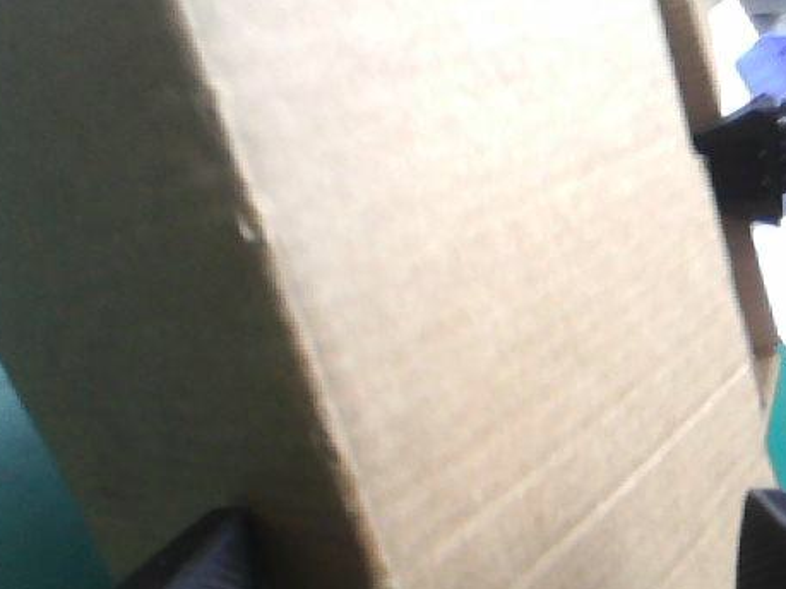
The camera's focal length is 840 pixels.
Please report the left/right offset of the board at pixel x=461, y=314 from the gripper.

Left 0.2 in

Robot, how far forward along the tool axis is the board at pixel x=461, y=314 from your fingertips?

0.9 in

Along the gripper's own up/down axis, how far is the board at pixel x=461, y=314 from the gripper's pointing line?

Up 1.2 in

